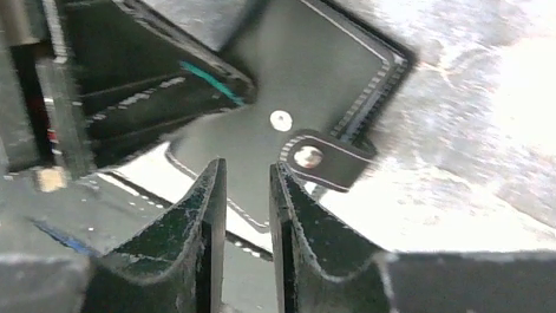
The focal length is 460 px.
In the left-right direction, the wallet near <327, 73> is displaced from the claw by three centimetres right.
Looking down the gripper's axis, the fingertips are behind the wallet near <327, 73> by six centimetres.
